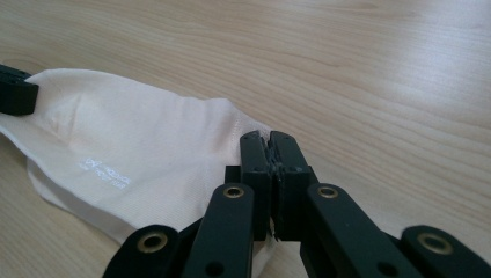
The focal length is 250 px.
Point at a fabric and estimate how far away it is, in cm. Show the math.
Pixel: (129, 146)
Edge pixels: (81, 216), (155, 88)
Size in the image = sqrt((155 - 81)^2 + (216 - 88)^2) = 148 px
Actual size: about 9.0 cm
Depth = focal length * actual size / size in the image = 250 * 9.0 / 148 = 15.2 cm
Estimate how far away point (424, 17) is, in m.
0.223
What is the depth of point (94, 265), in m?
0.134
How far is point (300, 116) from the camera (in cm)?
17.6
